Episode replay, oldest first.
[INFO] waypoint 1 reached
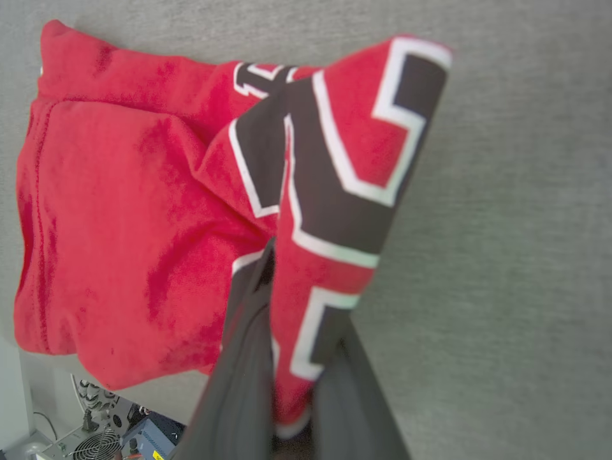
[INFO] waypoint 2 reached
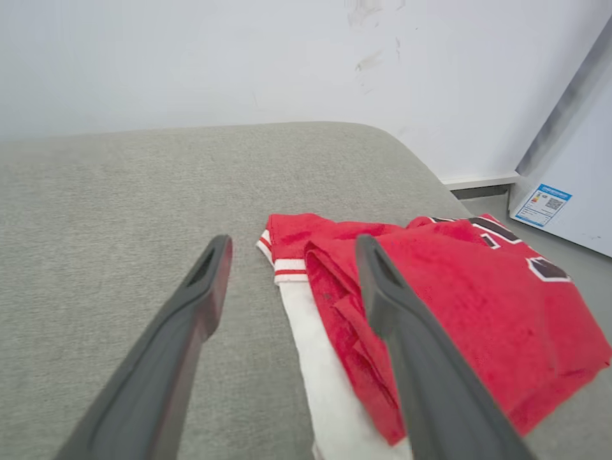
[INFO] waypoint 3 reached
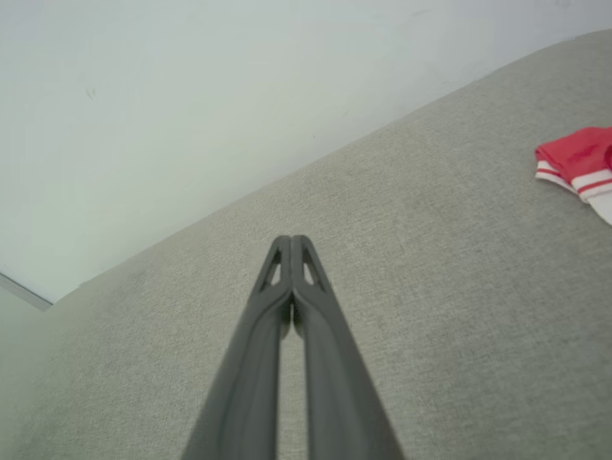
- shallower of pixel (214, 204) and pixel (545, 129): Pixel (545, 129)
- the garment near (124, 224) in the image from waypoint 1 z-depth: 12.4 centimetres
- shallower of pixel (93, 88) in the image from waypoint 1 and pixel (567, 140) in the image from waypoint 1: Pixel (567, 140) in the image from waypoint 1
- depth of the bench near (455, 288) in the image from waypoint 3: 20.4 centimetres
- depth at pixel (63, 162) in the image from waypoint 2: 29.2 centimetres
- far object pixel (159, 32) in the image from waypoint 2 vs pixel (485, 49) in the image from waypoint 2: Pixel (485, 49) in the image from waypoint 2
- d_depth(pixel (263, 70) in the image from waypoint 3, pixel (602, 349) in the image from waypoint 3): 37.8 centimetres
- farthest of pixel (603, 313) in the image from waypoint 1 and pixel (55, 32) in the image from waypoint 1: Pixel (55, 32) in the image from waypoint 1
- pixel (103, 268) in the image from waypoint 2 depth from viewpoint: 20.3 centimetres
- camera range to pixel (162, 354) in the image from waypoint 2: 6.4 centimetres
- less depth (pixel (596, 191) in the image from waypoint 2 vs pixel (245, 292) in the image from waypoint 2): Pixel (245, 292) in the image from waypoint 2
